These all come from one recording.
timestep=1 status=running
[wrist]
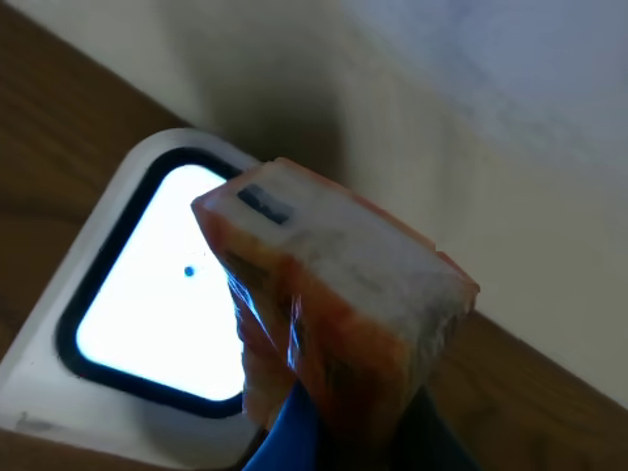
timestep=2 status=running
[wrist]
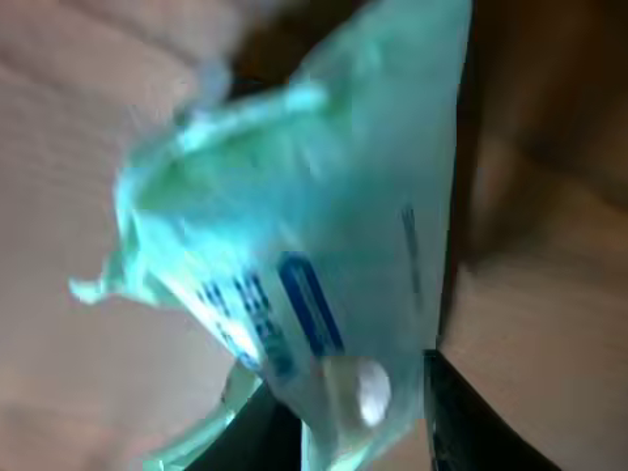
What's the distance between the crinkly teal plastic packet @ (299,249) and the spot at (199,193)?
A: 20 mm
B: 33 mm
A

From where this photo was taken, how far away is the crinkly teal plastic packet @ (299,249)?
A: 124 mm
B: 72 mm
B

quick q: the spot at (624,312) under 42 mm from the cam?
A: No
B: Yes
A

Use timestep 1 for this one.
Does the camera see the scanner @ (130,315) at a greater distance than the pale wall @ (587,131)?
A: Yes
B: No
B

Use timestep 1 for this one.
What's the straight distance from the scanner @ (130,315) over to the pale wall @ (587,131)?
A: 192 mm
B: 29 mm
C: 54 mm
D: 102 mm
A

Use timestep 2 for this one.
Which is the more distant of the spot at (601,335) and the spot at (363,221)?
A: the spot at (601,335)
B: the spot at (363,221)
A

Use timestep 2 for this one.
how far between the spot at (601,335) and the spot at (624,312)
11 mm

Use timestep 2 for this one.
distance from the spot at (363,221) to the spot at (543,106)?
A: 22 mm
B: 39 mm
B

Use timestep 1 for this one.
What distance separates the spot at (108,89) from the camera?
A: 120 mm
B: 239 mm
B

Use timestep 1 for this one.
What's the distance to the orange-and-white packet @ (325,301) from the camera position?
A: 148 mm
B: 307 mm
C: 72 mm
C

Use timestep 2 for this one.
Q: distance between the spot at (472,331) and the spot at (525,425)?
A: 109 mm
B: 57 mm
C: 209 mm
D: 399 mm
B

